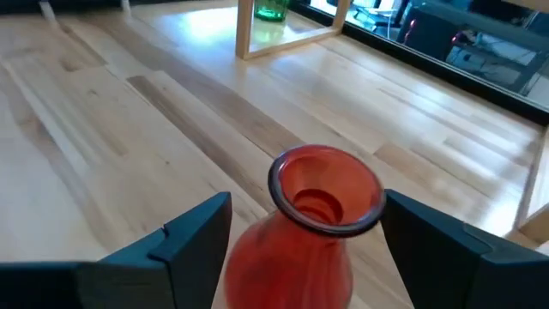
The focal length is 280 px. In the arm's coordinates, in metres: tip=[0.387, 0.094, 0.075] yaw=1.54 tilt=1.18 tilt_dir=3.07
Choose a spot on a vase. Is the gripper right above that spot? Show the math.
Vase: at (288, 265)
Where the gripper would land: (306, 202)
Error right in the picture ≈ -0.007 m
Error up in the picture ≈ -0.025 m
Picture right, in the arm's axes = (cos(yaw), sin(yaw)) = (cos(1.54), sin(1.54)) = (0.031, 1.000)
Picture up, in the arm's axes = (-sin(yaw), cos(yaw)) = (-1.000, 0.031)
Move = error right * picture right + error up * picture up = -0.007 * (0.031, 1.000) + (-0.025) * (-1.000, 0.031) = (0.025, -0.008) m
Target = tip + move = (0.387, 0.094) + (0.025, -0.008) = (0.412, 0.086) m
Length of the move = sqrt(0.025^2 + (-0.008)^2) = 0.026 m
Lined up (within 0.02 m)? 0.026 >= 0.02, so no
